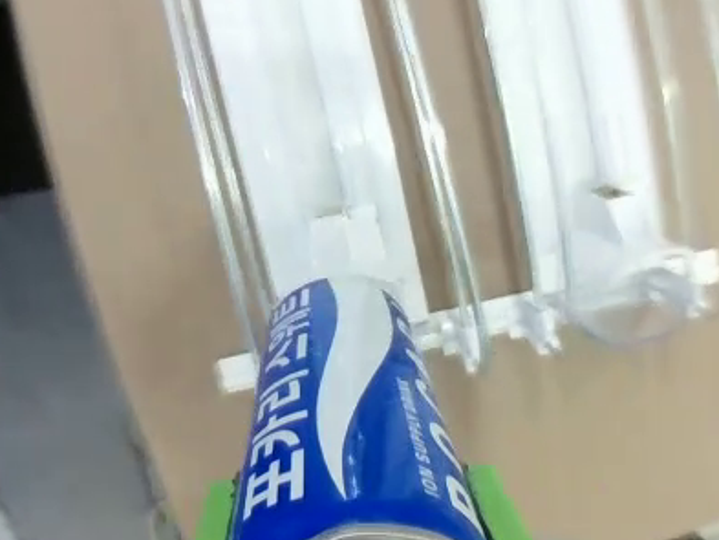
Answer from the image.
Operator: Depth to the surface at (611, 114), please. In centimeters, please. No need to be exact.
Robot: Roughly 28 centimeters.
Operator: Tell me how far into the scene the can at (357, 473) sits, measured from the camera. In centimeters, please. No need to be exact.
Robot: Maybe 11 centimeters.
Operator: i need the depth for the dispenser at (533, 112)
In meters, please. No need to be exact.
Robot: I'd estimate 0.28 meters.
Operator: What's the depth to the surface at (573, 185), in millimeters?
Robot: It's 283 millimeters away.
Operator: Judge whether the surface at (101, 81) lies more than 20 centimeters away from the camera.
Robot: Yep.
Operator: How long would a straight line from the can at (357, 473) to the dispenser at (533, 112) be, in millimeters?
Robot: That's roughly 209 millimeters.
